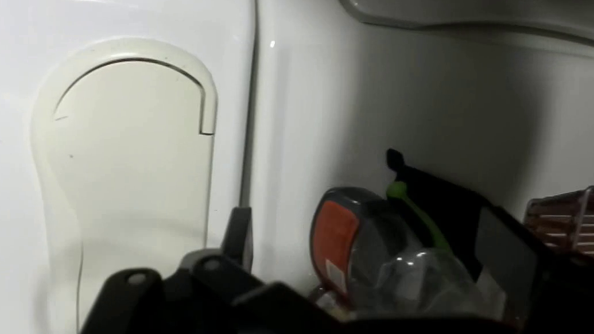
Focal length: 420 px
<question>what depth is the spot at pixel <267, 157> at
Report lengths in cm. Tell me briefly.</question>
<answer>From the lens, the spot at pixel <267, 157> is about 39 cm away.</answer>
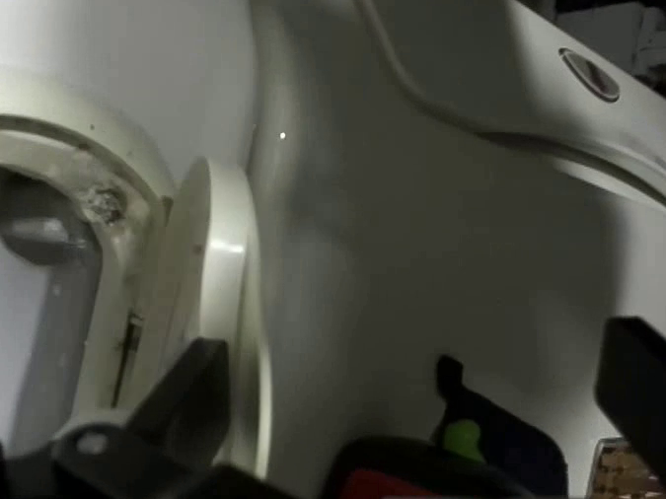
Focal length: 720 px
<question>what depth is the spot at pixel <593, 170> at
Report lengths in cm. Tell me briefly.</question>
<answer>From the lens, the spot at pixel <593, 170> is about 51 cm away.</answer>
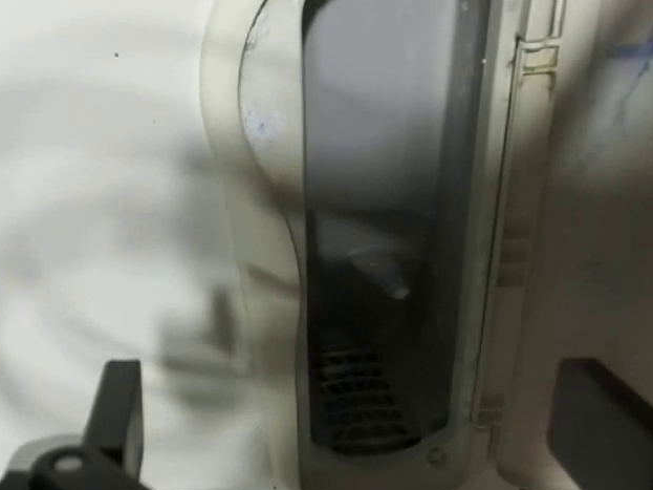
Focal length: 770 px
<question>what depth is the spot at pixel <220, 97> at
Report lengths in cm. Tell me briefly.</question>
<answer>From the lens, the spot at pixel <220, 97> is about 30 cm away.</answer>
